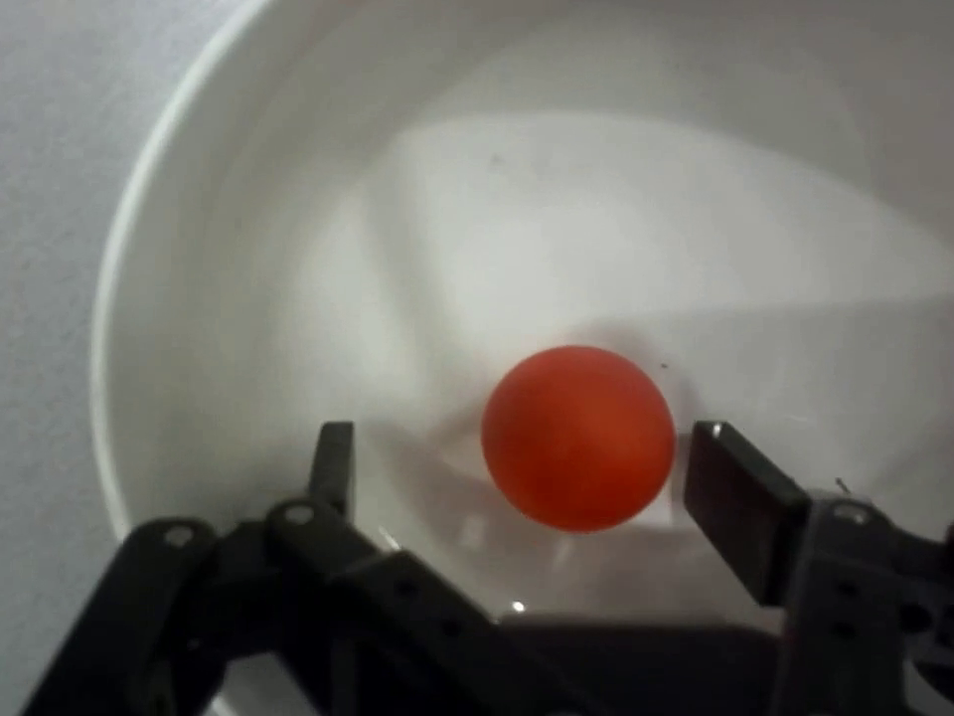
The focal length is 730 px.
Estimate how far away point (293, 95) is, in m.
0.13
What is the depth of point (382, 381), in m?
0.18
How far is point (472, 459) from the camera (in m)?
0.18
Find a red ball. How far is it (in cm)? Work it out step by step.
Position in the image: (578, 437)
Edge pixels: (513, 368), (643, 509)
Apparent size = sqrt((643 - 513)**2 + (509 - 368)**2) = 192 px
Actual size ~ 3.9 cm
Depth = focal length * actual size / apparent size = 730 * 3.9 / 192 = 14.8 cm
